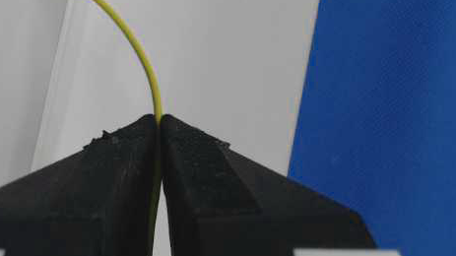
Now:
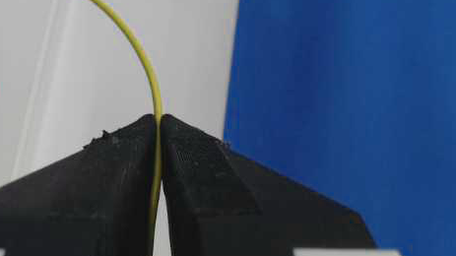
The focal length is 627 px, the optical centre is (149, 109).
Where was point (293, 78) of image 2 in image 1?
[389, 75]
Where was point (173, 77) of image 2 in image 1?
[231, 73]
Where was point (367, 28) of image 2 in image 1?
out of view
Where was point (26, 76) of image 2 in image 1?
[36, 93]
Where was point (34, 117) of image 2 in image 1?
[50, 135]
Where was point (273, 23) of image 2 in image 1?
out of view
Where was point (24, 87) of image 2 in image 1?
[34, 108]
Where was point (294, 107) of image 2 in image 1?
[387, 115]
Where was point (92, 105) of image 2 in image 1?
[124, 113]
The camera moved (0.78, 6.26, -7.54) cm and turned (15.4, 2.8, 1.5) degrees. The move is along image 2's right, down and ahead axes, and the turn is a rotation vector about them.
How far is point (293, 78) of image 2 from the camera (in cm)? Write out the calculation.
Match in image 1: (389, 75)
Lens distortion: small
Without the rotation = (389, 75) rotated by (-15.4, -2.8, -1.5) degrees = (360, 239)
Parallax in y = 239 - 78 = 161 px
Pixels from centre = 239 - 109 = 130 px
Depth = (focal length · move down - pixels from centre · move ahead) / parallax = (627 · 6.26 - 130 · (-7.54)) / 161 = (3925.02 - (-980.2)) / 161 = 4905.22 / 161 = 30.5 cm
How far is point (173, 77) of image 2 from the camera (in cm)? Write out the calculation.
Match in image 1: (231, 73)
Lens distortion: small
Without the rotation = (231, 73) rotated by (-15.4, -2.8, -1.5) degrees = (202, 242)
Parallax in y = 242 - 77 = 165 px
Pixels from centre = 242 - 109 = 133 px
Depth = (focal length · move down - pixels from centre · move ahead) / parallax = (627 · 6.26 - 133 · (-7.54)) / 165 = (3925.02 - (-1002.82)) / 165 = 4927.84 / 165 = 29.9 cm
